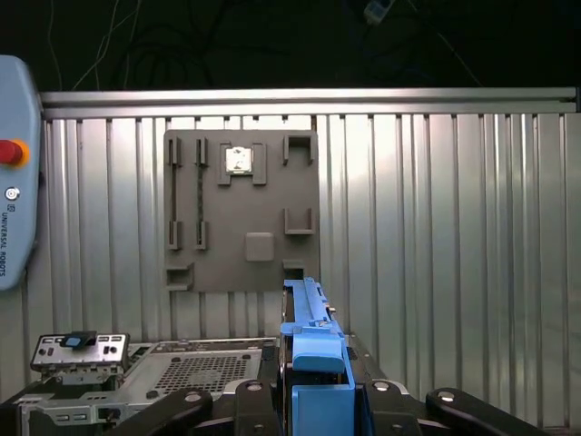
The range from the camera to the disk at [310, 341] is 124 mm.
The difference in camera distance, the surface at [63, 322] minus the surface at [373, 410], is 387 mm.
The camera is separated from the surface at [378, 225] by 499 mm.
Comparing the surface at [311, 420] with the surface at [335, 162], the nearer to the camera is the surface at [311, 420].
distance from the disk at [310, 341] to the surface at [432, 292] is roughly 429 mm
